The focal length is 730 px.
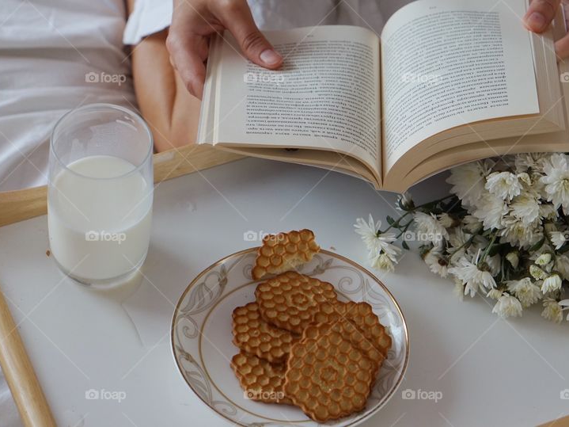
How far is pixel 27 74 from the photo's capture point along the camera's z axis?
120 cm

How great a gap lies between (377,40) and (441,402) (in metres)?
0.50

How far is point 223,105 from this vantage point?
93cm

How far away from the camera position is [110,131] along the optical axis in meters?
0.82

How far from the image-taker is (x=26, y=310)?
0.82 metres

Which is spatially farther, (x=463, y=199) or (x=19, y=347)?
(x=463, y=199)

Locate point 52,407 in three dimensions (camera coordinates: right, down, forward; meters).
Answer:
(-0.24, 0.20, 0.76)

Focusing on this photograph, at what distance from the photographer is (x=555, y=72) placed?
927mm

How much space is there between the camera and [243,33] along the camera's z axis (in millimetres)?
999

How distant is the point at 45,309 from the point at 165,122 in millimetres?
465

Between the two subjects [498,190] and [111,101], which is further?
[111,101]

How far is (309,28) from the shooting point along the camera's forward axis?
1039 mm

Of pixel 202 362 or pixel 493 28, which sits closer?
pixel 202 362

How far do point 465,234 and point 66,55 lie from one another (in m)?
0.75

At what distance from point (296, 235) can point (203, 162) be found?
200mm

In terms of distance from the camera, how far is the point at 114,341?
814 mm

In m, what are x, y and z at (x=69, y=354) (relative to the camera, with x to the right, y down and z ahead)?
(-0.24, 0.16, 0.79)

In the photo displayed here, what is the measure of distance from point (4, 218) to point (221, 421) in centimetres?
37

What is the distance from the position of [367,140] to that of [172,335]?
343mm

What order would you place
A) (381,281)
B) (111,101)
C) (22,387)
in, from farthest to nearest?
(111,101), (381,281), (22,387)

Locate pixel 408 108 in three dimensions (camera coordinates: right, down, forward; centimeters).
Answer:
(15, -13, 92)

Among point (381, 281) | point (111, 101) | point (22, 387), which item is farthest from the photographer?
point (111, 101)

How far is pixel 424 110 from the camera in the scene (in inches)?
35.4
